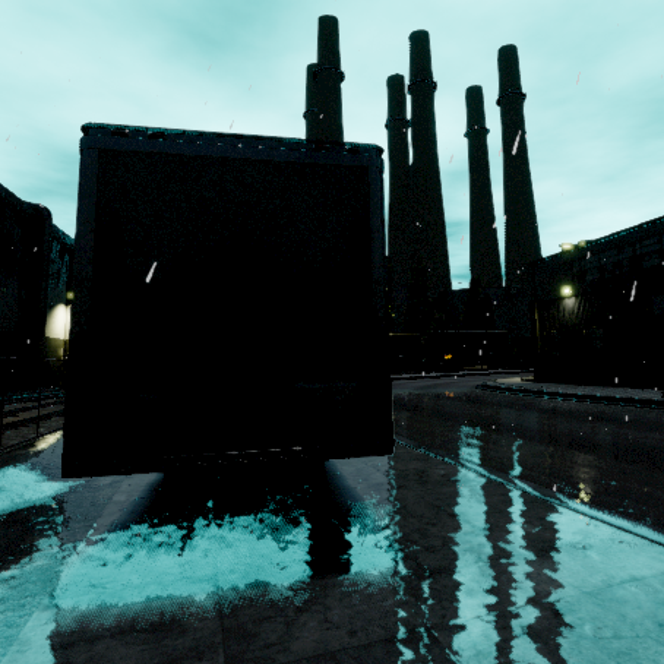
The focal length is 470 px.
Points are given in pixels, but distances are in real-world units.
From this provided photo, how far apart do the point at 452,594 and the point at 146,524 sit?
11.4 feet

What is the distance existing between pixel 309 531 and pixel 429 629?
6.73 ft

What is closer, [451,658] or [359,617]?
[451,658]

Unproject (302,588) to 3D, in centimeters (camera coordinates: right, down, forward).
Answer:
(-21, 194, 376)

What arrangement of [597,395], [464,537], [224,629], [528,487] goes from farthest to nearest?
1. [597,395]
2. [528,487]
3. [464,537]
4. [224,629]

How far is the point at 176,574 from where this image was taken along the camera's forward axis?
416cm

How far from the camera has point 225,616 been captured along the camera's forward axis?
343 centimetres

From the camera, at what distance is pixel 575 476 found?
7.67m

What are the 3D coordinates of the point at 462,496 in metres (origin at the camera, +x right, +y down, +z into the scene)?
(1.66, 2.03, 5.92)

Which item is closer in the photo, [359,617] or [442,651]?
[442,651]

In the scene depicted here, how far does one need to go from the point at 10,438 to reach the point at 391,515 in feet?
38.6

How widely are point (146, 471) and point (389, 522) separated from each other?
8.46 ft

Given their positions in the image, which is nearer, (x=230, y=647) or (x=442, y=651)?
(x=442, y=651)

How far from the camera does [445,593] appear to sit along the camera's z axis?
356cm

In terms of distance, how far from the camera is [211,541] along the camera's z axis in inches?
191

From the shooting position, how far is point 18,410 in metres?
19.5

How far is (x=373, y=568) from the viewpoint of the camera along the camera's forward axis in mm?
4045

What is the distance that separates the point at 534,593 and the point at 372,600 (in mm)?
1183

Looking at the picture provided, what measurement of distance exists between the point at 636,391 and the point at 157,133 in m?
23.2

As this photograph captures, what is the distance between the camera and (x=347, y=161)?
4.27 meters

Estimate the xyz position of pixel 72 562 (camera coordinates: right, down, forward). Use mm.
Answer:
(-2284, 2025, 4528)

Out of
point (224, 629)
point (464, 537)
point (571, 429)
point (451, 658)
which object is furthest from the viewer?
point (571, 429)

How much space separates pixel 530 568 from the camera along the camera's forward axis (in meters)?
3.87
